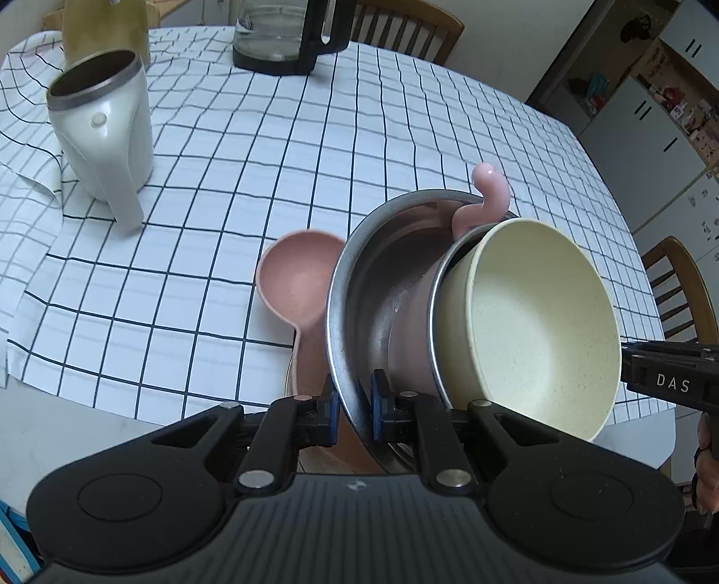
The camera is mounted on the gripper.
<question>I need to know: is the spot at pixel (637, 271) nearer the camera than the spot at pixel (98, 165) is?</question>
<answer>No</answer>
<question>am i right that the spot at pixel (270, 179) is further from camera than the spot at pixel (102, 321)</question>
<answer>Yes</answer>
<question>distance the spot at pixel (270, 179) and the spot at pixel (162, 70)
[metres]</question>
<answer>0.316</answer>
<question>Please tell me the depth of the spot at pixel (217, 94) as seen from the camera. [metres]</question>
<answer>0.359</answer>
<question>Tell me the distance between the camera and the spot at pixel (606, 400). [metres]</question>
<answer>0.130</answer>
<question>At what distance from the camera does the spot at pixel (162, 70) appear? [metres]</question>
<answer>0.363</answer>
